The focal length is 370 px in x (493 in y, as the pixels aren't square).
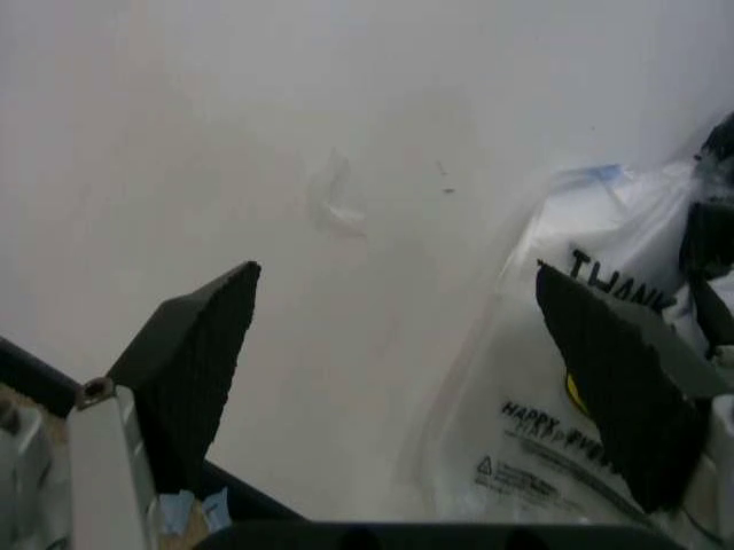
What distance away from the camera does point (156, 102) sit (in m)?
0.41

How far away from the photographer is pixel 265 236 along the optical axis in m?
0.43

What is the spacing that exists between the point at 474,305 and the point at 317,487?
288mm

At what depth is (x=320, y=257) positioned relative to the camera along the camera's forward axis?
1.428 ft

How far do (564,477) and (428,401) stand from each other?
0.560 ft

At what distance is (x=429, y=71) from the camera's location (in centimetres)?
37.8

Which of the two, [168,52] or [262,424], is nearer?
[168,52]

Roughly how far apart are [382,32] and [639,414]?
357 millimetres

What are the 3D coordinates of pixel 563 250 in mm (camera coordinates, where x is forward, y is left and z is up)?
(365, -192, 20)

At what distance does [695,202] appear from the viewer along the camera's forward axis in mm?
351

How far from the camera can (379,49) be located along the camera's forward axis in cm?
37.6

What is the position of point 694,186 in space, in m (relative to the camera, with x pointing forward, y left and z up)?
(0.350, -0.307, 0.064)

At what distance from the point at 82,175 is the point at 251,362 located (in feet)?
0.85

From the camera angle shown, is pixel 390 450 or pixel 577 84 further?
pixel 390 450

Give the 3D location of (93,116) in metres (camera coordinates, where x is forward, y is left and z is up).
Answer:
(0.416, 0.310, 0.137)

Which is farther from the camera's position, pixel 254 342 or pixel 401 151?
pixel 254 342

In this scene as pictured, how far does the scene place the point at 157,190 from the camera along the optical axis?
0.43 m

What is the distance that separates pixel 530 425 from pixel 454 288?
0.479 ft

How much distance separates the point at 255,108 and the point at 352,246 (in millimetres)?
154

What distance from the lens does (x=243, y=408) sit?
1.626 feet

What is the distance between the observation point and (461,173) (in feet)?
1.31
